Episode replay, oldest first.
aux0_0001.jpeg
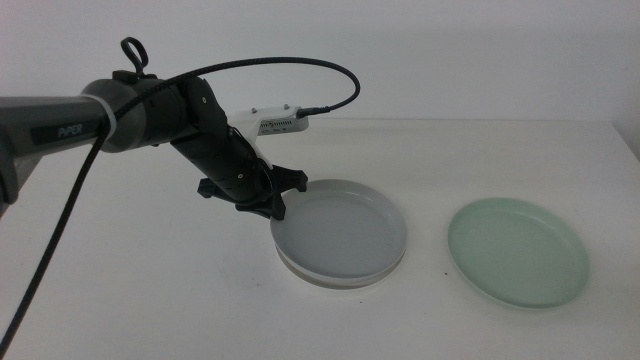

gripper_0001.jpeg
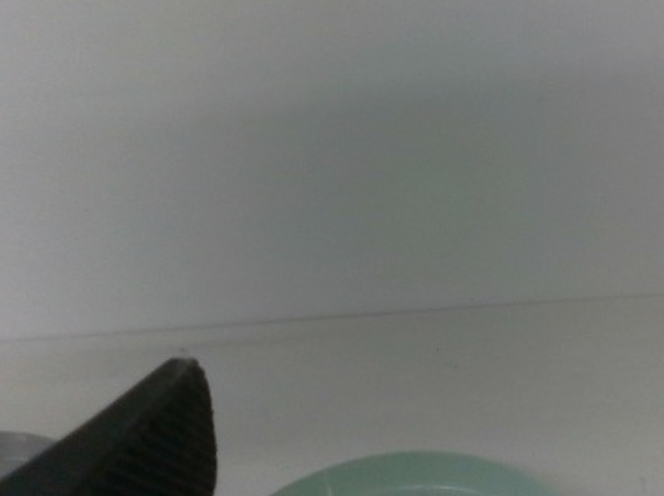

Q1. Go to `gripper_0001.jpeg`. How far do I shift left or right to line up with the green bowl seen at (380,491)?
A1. Left: 25 mm.

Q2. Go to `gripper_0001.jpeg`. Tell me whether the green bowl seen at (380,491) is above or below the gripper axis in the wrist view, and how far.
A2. Down: 224 mm.

